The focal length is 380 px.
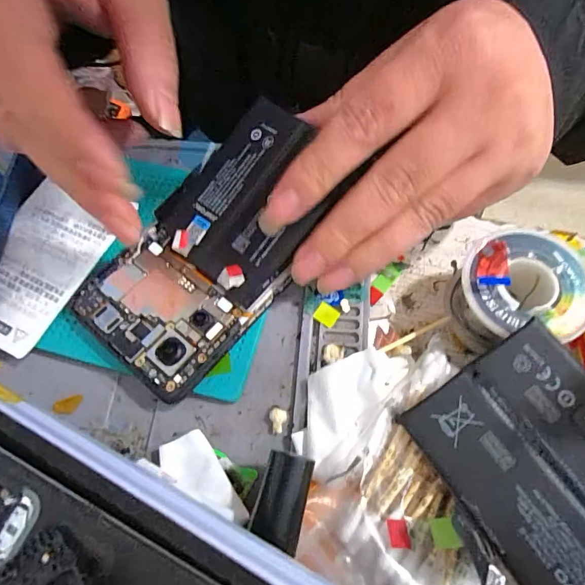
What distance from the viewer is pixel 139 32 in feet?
0.505

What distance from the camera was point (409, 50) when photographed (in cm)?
13.5

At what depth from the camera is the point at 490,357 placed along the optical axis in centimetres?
13.7

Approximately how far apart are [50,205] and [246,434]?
159mm

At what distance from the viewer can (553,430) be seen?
125 millimetres

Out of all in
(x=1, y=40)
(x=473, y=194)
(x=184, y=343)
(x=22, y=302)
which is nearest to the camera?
(x=1, y=40)

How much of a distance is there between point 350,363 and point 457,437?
1.93 inches

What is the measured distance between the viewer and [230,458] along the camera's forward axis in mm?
162

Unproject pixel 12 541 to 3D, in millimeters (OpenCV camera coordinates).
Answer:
(-86, 77, 125)

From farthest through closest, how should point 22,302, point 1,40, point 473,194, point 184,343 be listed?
point 22,302
point 184,343
point 473,194
point 1,40

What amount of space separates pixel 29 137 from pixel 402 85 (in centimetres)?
12.7

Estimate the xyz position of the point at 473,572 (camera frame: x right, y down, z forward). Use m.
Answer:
(0.058, 0.090, 0.118)

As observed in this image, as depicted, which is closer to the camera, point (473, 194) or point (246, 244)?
point (473, 194)

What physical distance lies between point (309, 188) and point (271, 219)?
0.021 m

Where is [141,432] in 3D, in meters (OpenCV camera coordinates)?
(-0.064, 0.060, 0.171)

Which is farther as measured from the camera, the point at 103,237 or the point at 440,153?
the point at 103,237

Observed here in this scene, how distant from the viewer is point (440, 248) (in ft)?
0.650

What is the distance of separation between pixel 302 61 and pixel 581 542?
1.060 feet

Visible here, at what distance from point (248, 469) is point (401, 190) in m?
0.128

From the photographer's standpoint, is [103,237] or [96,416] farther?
[103,237]

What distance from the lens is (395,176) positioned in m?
0.143

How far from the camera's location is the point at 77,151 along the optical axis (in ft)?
0.438

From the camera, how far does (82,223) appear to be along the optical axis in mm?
208
